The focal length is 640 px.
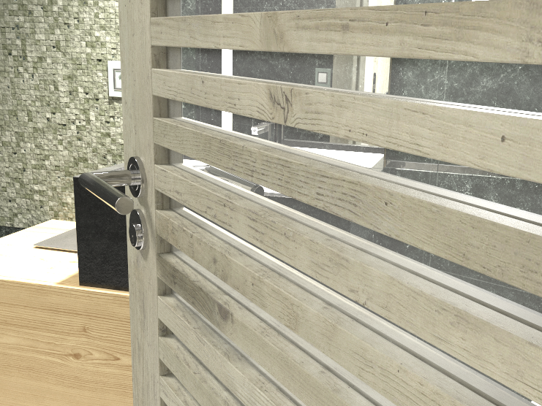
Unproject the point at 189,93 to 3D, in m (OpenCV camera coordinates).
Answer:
(-0.10, -0.13, 0.79)

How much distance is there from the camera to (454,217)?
1.35 ft

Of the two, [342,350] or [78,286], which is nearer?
[342,350]

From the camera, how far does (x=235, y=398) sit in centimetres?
81

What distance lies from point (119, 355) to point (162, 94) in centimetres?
123

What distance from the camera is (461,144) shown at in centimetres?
40

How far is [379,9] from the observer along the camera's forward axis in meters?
0.46

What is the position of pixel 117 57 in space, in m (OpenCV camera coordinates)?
(-0.55, -0.53, 2.43)

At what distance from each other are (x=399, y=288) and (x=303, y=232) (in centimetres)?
15

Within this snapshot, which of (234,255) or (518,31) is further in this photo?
(234,255)

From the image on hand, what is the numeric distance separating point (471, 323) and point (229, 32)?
0.41 meters

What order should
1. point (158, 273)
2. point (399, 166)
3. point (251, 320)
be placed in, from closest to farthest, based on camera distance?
point (399, 166) < point (251, 320) < point (158, 273)

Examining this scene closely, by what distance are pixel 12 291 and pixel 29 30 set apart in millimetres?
1055

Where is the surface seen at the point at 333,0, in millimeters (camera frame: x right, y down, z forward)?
(54, -172, 546)

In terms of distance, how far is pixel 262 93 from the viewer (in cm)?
63

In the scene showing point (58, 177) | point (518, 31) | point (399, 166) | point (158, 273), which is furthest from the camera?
point (58, 177)

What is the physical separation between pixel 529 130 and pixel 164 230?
642 mm

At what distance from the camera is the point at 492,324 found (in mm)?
389

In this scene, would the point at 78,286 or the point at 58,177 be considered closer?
the point at 78,286

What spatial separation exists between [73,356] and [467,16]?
1822 millimetres

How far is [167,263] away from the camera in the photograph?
36.1 inches

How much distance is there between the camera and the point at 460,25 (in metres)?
0.39

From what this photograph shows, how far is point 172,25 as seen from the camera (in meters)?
0.82
